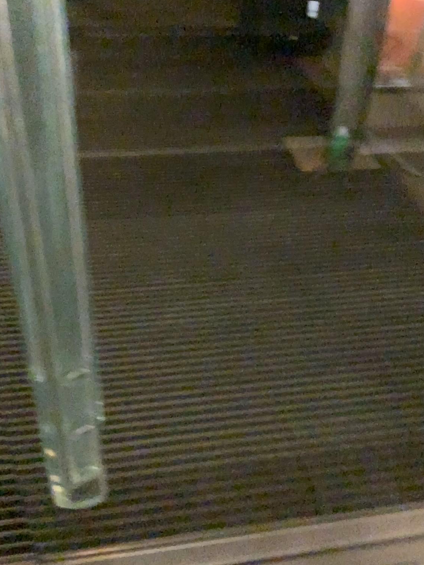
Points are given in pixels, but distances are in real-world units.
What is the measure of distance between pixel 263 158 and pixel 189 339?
142 centimetres

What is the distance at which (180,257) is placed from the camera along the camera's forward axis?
2319 millimetres

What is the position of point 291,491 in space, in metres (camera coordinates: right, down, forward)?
(0.20, 0.52, 1.51)

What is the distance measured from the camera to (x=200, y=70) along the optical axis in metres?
4.11

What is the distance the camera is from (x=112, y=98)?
3616 millimetres

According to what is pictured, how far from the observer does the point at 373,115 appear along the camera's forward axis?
3562 mm

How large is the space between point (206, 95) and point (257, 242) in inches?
64.5

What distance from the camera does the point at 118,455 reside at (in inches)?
62.9

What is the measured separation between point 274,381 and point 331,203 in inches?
45.7

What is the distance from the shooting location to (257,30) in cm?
422

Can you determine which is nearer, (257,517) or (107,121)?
(257,517)

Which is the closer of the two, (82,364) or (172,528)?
(82,364)

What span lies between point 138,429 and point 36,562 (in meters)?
0.44

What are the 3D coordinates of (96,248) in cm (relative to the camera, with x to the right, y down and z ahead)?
(-45, -13, 233)

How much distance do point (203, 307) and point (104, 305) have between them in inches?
13.3

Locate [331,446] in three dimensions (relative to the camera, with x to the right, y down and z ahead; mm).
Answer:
(320, 442, 1631)

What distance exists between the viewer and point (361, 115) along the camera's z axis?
2928 millimetres

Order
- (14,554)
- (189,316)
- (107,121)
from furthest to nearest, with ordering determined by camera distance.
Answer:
(107,121)
(189,316)
(14,554)

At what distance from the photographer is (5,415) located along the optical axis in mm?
1645

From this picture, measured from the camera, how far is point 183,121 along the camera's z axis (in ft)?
11.1

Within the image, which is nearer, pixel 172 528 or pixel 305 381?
pixel 172 528

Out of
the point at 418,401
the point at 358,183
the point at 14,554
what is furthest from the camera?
the point at 358,183

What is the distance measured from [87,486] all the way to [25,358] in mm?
844
